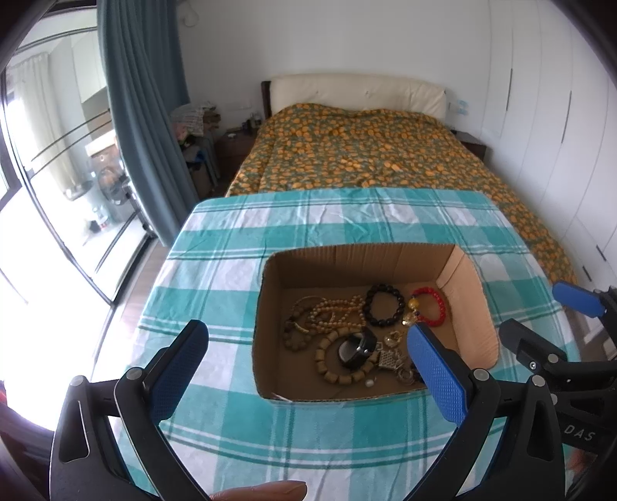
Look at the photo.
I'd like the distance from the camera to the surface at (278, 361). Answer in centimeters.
30.7

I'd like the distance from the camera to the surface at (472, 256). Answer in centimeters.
41.3

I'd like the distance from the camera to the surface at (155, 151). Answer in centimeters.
125.9

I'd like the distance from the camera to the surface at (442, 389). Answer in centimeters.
7.0

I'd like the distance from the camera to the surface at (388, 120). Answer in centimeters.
169.2

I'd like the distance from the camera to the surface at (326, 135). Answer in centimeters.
164.4

